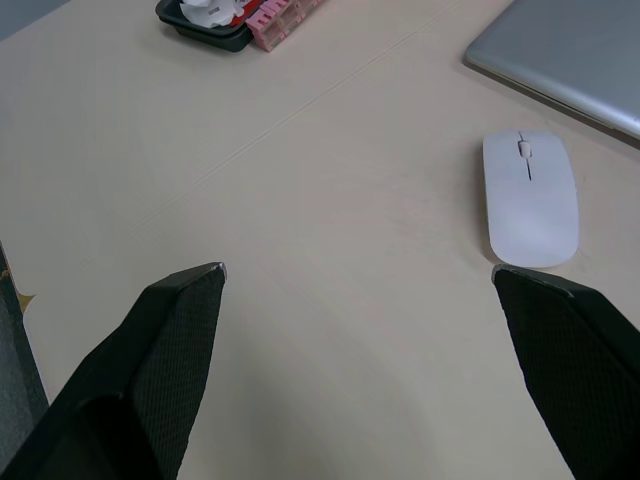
Input: Any idea how far the mouse at (x=530, y=197) is from the spot at (x=633, y=282) in cm? Leave out the unit.
Output: 8
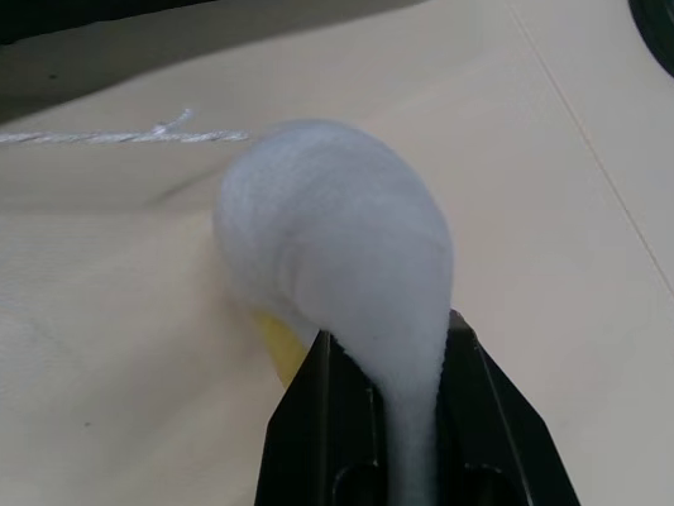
Input: Any idea how far the spot at (x=339, y=238) is from the spot at (x=607, y=182) in cm? Leave out the unit.
Output: 20
